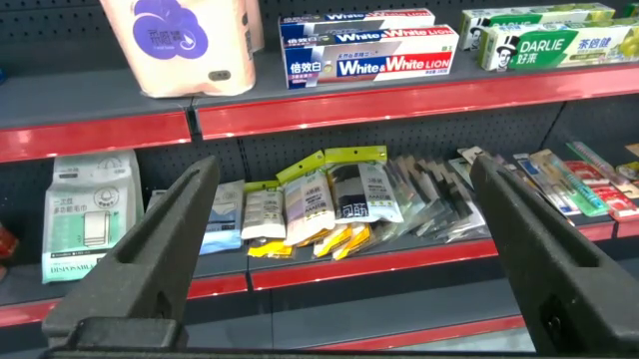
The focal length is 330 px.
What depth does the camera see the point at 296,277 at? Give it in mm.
Estimated at 702 millimetres.
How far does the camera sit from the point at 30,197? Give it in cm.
81.9 centimetres.
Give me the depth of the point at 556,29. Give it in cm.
I'd estimate 42.3 centimetres.
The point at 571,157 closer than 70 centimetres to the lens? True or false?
false
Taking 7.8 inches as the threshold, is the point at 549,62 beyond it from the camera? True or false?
true
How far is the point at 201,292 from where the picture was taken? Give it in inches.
It's about 27.8 inches away.
